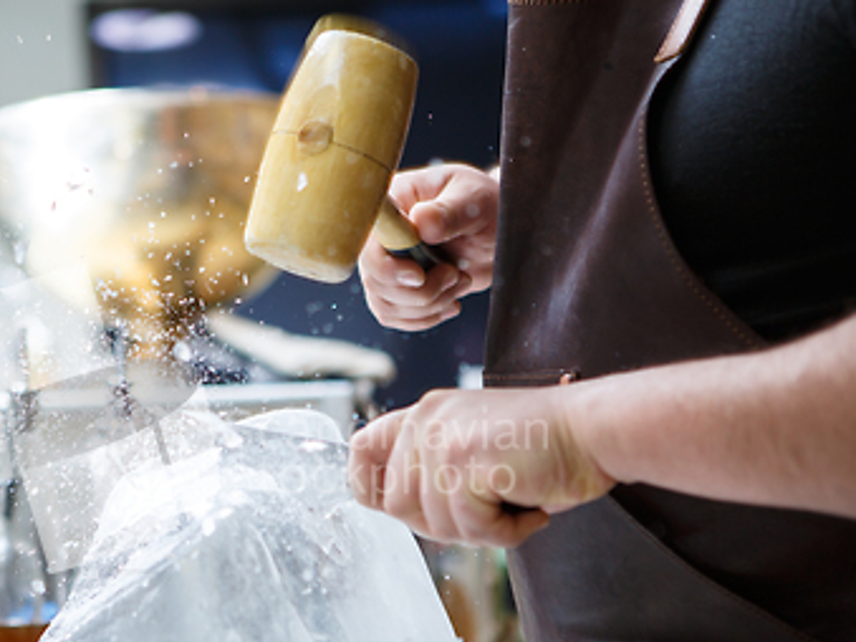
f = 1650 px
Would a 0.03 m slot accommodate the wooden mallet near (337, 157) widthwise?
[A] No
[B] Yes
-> [A]
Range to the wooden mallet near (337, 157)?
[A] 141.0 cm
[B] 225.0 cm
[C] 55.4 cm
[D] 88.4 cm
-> [D]
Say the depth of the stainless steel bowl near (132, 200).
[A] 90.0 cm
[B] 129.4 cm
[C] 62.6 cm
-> [B]
